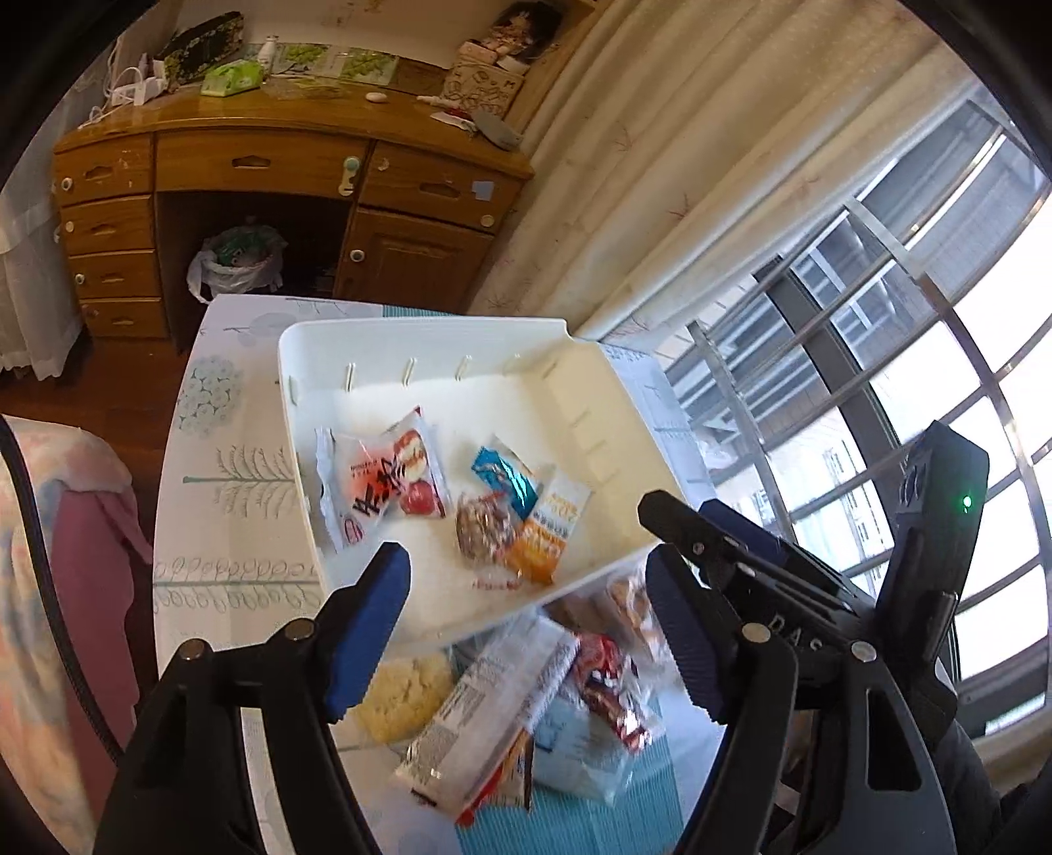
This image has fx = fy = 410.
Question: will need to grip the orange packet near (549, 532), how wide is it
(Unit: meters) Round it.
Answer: Approx. 0.05 meters.

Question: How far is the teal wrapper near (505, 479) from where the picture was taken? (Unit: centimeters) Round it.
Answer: Approx. 36 centimeters.

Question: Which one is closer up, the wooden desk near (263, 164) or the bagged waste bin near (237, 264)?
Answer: The wooden desk.

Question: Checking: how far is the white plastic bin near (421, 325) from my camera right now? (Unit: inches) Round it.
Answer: Approx. 13 inches.

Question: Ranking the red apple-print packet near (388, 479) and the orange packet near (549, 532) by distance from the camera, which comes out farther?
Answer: The orange packet.

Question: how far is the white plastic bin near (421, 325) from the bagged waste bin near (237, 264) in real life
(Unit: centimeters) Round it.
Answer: Approx. 100 centimeters.

